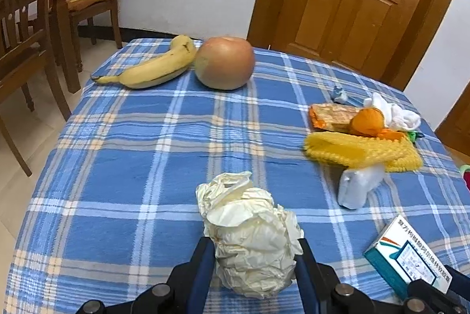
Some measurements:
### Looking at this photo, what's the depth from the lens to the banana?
I'd say 23.8 centimetres.

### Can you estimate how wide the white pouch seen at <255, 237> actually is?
Looks like 4.3 centimetres.

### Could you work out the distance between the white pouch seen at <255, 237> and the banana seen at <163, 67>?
About 22.8 centimetres.

